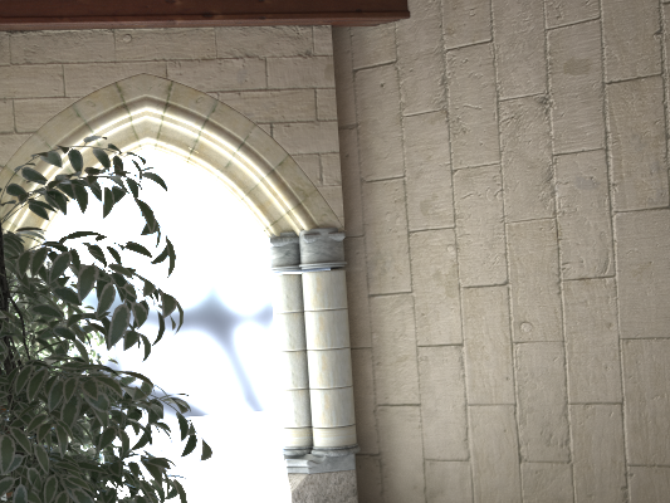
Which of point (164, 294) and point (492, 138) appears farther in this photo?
point (492, 138)

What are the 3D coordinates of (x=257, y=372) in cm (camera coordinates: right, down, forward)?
(-59, 91, 836)

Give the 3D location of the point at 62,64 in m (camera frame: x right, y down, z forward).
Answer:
(-1.52, -1.03, 6.41)

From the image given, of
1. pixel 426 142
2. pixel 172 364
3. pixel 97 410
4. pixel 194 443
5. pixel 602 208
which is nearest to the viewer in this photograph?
pixel 97 410

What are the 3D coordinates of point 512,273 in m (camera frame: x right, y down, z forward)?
(0.99, 0.13, 6.27)

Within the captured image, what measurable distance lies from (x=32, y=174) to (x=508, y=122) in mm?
4461

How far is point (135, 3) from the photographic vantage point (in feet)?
20.9

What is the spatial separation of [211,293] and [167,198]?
77 cm

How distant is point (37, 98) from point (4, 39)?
1.18 ft

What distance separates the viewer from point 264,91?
6615mm

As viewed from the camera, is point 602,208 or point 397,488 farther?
point 397,488

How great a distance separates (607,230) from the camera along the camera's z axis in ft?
19.6

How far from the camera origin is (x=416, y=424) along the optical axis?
6.60m

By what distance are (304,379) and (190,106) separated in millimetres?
1719

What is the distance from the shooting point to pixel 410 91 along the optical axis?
6.66 m

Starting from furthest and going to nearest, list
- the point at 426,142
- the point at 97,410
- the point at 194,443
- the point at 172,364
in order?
the point at 172,364 → the point at 426,142 → the point at 194,443 → the point at 97,410

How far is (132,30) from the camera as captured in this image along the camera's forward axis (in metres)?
6.50

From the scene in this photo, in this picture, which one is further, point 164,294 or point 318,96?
point 318,96

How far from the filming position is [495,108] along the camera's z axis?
20.8 feet

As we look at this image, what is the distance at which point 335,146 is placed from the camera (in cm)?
667

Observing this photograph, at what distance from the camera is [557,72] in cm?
615

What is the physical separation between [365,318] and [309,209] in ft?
2.49

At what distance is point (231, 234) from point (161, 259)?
6181mm
